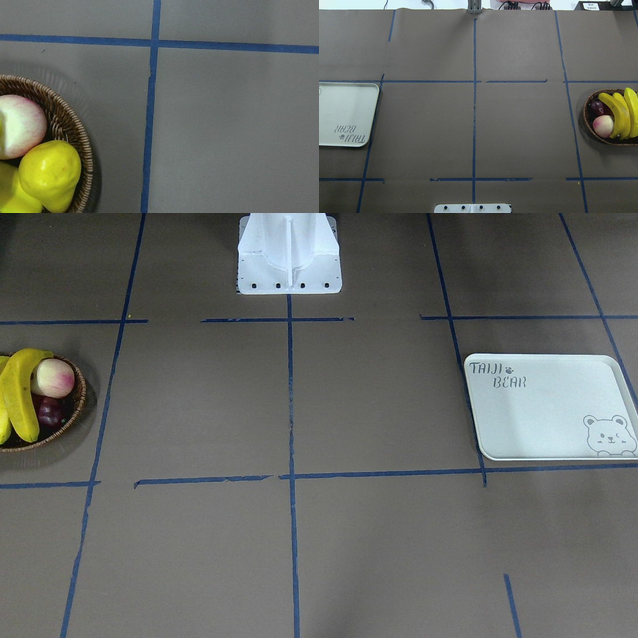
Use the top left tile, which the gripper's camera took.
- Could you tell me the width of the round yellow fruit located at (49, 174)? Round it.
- around 7 centimetres
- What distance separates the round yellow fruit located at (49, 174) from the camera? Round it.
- around 29 centimetres
